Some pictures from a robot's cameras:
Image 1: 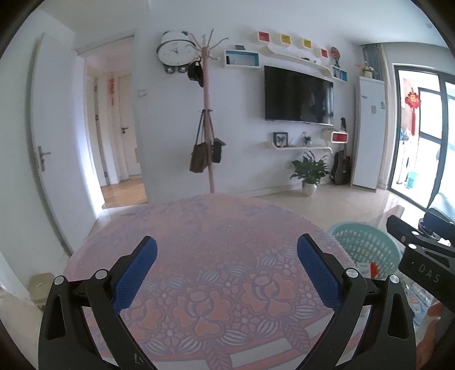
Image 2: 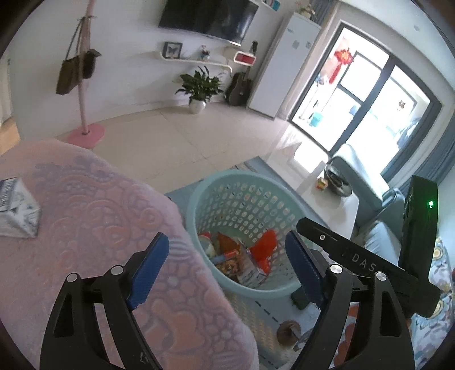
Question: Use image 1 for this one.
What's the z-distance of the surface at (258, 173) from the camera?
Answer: about 1996 millimeters

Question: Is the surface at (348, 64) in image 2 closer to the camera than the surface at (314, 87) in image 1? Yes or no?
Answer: no

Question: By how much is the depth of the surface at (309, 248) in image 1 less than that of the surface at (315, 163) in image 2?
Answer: 1074 millimeters

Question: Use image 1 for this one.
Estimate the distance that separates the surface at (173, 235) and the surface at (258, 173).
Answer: about 1737 millimeters

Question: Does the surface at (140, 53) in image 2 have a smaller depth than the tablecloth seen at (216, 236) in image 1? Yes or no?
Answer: no

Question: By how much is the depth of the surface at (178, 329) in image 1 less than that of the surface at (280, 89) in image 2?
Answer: 1959 millimeters

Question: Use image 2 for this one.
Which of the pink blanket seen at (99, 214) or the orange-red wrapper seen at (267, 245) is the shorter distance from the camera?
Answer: the pink blanket

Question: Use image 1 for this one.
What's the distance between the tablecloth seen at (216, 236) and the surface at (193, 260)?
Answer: about 75 millimeters

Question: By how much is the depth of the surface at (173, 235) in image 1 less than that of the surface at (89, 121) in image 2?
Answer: 795 millimeters

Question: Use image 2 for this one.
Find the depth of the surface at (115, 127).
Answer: about 1250 millimeters

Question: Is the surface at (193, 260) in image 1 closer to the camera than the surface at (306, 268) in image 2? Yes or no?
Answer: no

